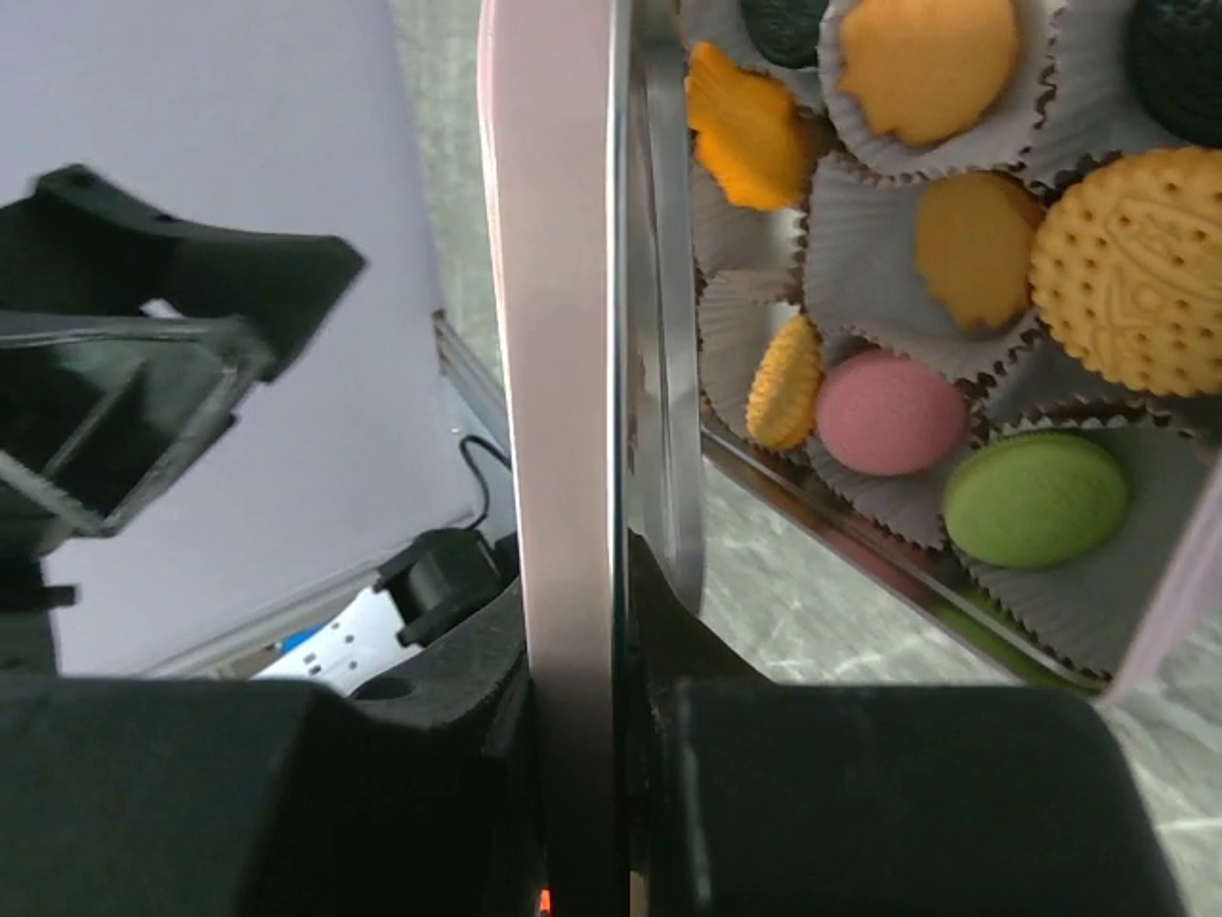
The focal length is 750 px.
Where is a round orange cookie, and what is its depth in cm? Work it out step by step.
Position in the image: (1127, 256)
Edge pixels: (1125, 159), (1125, 384)
Size in pixels = 384 - 159 = 225 px
True size ≈ 4.4 cm
Depth = focal length · true size / size in pixels = 750 · 4.4 / 225 = 14.7 cm
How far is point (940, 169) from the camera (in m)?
0.180
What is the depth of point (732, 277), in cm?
26.3
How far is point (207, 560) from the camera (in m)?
0.763
